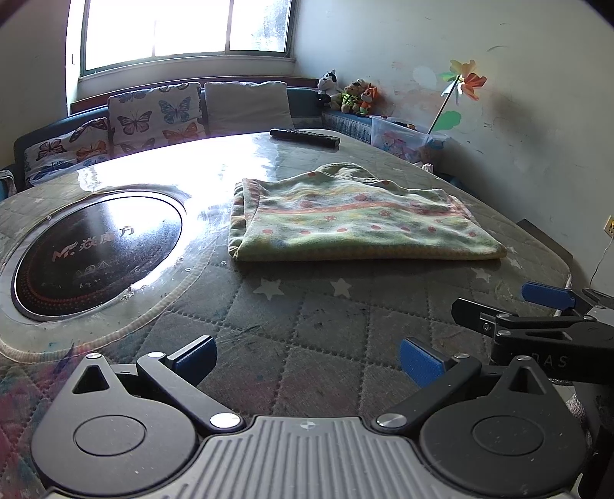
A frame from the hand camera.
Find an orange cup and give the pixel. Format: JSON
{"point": null}
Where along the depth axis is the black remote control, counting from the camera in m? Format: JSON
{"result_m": 0.61}
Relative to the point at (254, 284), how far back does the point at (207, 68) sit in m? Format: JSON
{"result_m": 1.74}
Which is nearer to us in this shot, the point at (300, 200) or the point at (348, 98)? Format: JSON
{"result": "point at (300, 200)"}
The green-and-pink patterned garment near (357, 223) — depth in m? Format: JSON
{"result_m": 0.28}
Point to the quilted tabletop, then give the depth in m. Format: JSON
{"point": [307, 319], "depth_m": 0.21}
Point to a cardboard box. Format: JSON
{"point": null}
